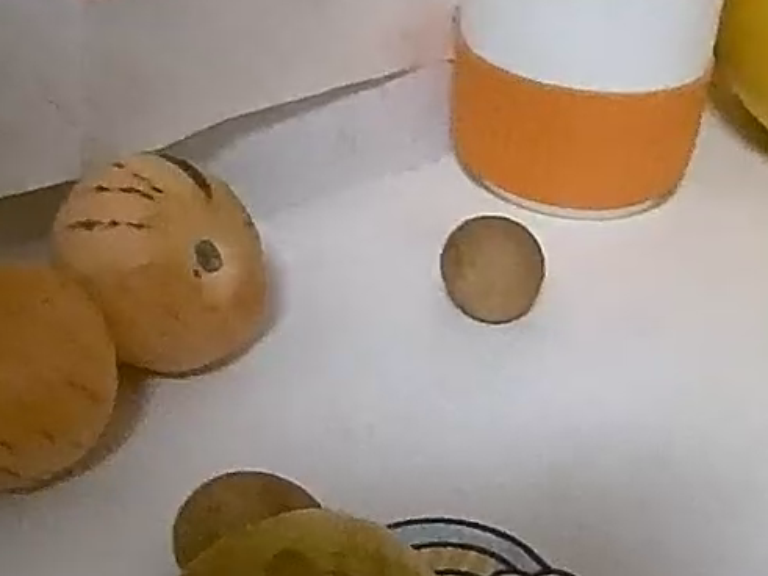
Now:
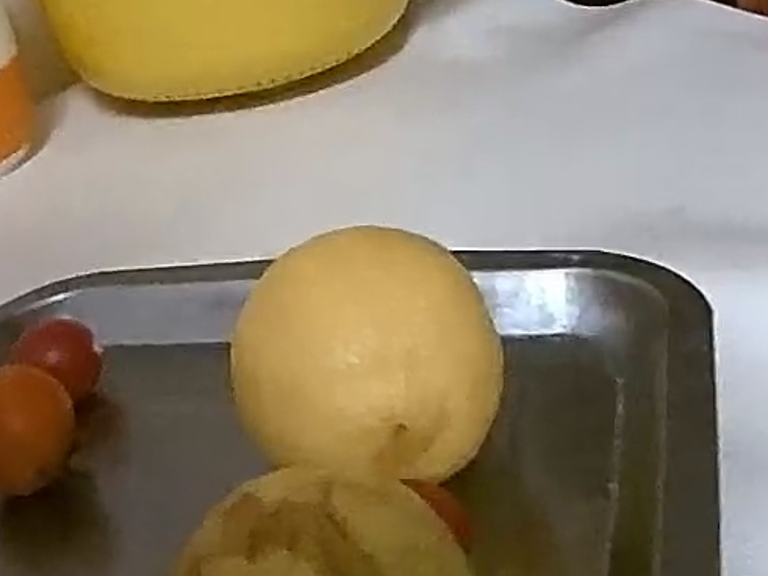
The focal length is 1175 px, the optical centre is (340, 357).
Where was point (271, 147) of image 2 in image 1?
out of view
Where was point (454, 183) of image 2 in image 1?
out of view
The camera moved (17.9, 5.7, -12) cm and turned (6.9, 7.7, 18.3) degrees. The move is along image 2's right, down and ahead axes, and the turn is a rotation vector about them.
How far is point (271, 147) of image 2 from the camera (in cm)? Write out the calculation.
Same point in image 1: out of view, so can't triangulate
Estimated depth ≈ 45.7 cm
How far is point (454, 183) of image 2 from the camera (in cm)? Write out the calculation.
Same point in image 1: out of view, so can't triangulate
Estimated depth ≈ 39.9 cm
